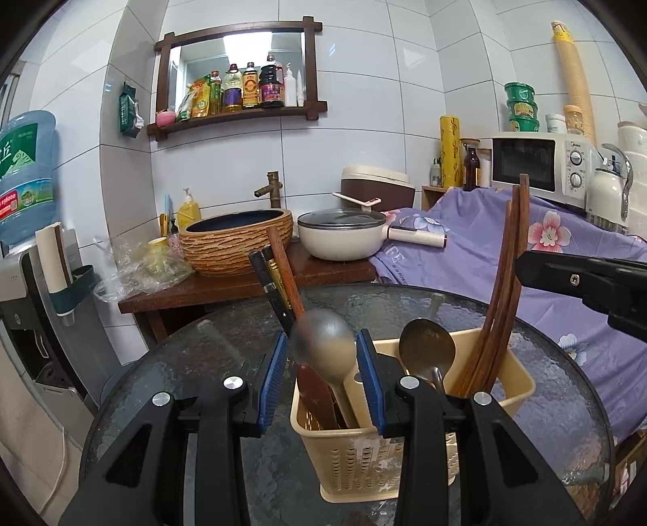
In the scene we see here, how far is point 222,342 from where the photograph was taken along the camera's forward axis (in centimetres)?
41.1

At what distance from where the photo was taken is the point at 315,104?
85.3 centimetres

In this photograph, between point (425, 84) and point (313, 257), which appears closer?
point (313, 257)

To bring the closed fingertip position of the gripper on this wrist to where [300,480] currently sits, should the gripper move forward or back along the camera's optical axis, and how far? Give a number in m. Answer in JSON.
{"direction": "forward", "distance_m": 0.053}

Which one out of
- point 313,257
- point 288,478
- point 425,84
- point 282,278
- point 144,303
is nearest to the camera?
point 282,278

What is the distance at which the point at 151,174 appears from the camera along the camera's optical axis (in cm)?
82.6

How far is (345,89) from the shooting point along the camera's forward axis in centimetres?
89.7

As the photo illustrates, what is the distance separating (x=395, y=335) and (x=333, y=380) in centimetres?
31.8

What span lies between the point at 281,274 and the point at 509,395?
17.0 centimetres

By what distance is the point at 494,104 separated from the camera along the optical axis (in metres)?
0.705

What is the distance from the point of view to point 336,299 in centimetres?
54.5

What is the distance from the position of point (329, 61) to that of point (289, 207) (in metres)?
0.730

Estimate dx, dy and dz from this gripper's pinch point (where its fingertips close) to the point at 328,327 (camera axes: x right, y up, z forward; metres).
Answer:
(0.003, 0.006, -0.005)

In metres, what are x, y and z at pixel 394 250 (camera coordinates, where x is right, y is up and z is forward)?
(0.218, 0.067, 0.730)

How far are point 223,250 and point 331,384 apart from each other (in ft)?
1.894

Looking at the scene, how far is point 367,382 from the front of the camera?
88 mm

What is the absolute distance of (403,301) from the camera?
51.4cm

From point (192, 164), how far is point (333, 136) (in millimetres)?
615

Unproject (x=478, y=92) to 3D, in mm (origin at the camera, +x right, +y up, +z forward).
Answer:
(733, 848, 762)

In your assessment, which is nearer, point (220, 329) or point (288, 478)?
point (288, 478)

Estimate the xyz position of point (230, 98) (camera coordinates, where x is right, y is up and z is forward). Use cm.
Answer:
(-35.5, 66.6, 73.5)

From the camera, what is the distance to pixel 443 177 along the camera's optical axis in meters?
1.005

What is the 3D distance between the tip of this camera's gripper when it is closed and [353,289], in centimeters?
46.4

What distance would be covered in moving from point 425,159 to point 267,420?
132.5 cm

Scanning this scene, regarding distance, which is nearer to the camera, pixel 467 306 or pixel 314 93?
pixel 467 306

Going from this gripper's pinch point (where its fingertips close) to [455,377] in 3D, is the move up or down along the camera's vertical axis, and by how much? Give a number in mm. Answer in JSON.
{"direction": "down", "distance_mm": 48}

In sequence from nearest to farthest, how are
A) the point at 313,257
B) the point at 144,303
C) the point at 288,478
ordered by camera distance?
the point at 288,478, the point at 144,303, the point at 313,257
